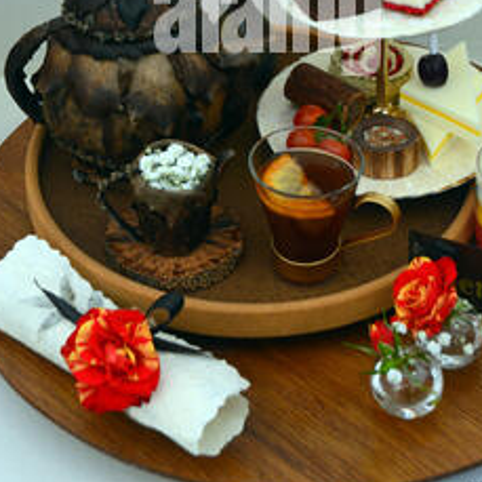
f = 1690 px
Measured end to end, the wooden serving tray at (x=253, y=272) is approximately 275mm.
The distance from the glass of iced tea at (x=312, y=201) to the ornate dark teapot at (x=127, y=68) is 158mm.
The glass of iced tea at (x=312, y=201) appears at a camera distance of 1022mm.
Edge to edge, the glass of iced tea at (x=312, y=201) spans 94mm.
